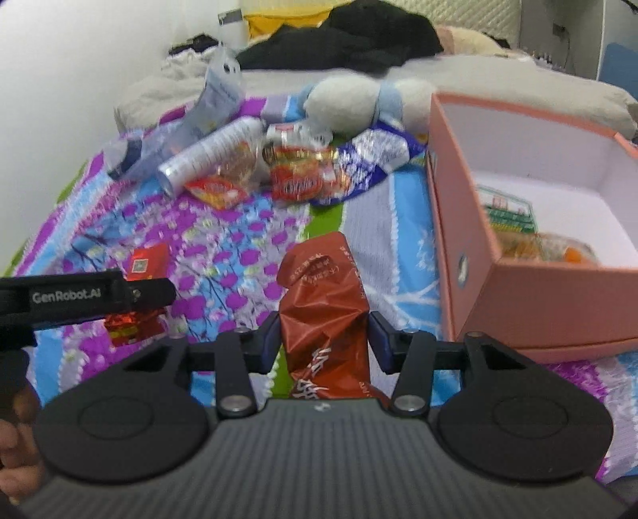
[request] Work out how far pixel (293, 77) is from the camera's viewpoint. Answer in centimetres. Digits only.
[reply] 65.0
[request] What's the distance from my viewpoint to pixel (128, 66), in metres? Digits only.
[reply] 1.095
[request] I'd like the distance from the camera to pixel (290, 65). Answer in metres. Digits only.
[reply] 0.683
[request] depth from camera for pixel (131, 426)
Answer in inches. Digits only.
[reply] 1.6
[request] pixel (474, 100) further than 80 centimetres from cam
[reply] No
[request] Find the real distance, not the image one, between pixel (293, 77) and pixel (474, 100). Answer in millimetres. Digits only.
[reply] 483
